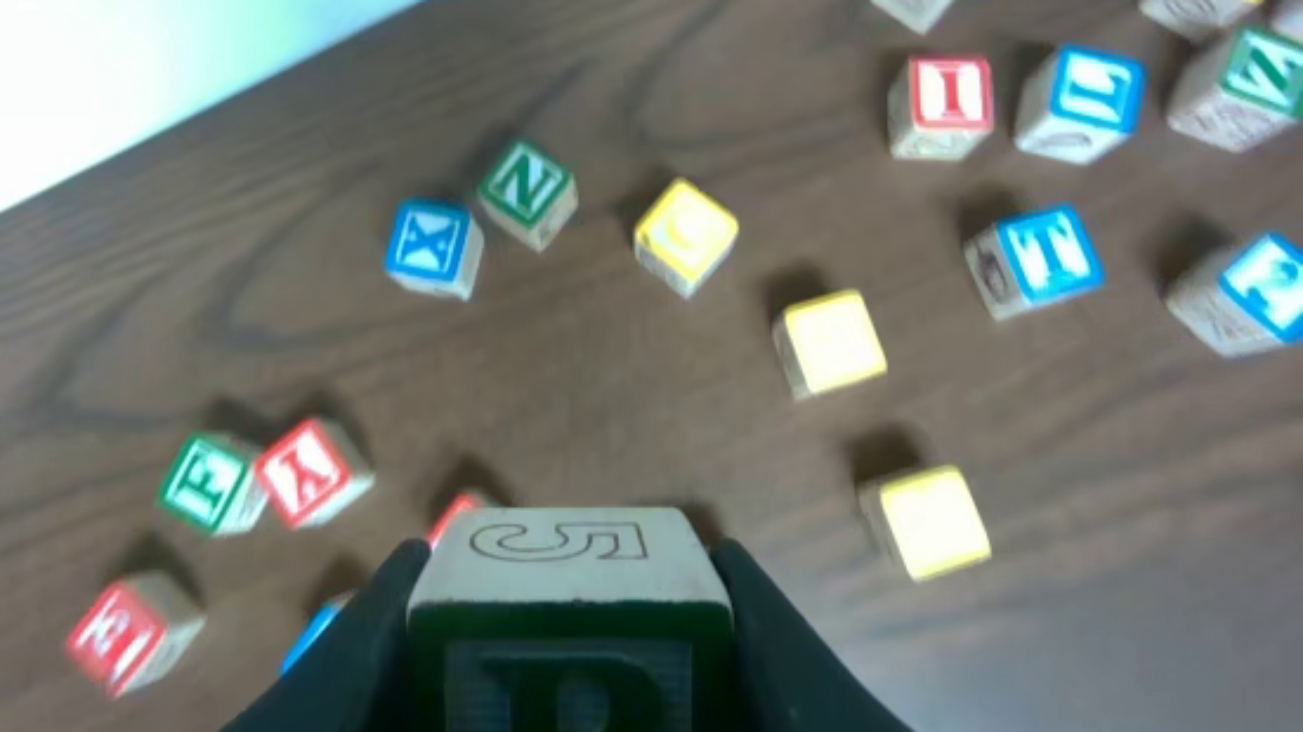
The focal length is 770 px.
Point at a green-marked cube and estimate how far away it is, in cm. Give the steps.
Position in the image: (529, 194)
Edge pixels: (505, 227), (555, 161)
Size in pixels = √((555 − 505)² + (227 − 161)²) = 83 px
Real size ≈ 3.3 cm
Distance from the camera = focal length × real size ÷ size in pixels = 770 × 3.3 ÷ 83 = 30.6 cm
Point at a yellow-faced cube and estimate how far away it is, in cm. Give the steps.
Position in the image: (685, 230)
Edge pixels: (655, 272), (714, 201)
Size in pixels = √((714 − 655)² + (272 − 201)²) = 92 px
Real size ≈ 3.5 cm
Distance from the camera = focal length × real size ÷ size in pixels = 770 × 3.5 ÷ 92 = 29.3 cm
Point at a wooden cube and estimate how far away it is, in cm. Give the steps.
Position in the image: (140, 624)
Edge pixels: (99, 597), (169, 667)
Size in pixels = √((169 − 99)² + (667 − 597)²) = 99 px
Real size ≈ 3.9 cm
Distance from the camera = focal length × real size ÷ size in pixels = 770 × 3.9 ÷ 99 = 30.3 cm
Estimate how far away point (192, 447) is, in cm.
30.0
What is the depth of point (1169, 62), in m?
0.321
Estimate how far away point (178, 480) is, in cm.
29.8
